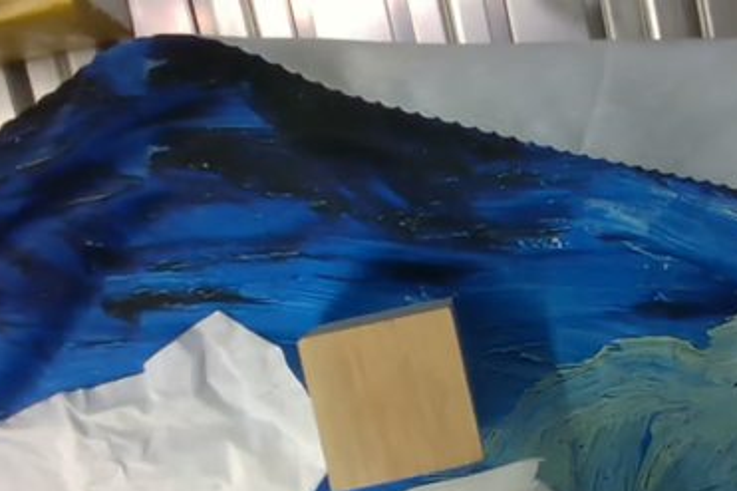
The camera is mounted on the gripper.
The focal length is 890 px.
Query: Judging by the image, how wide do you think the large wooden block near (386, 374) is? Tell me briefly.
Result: 5.7 cm or so.
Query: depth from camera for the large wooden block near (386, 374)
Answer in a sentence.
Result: The large wooden block near (386, 374) sits about 33.1 cm away.
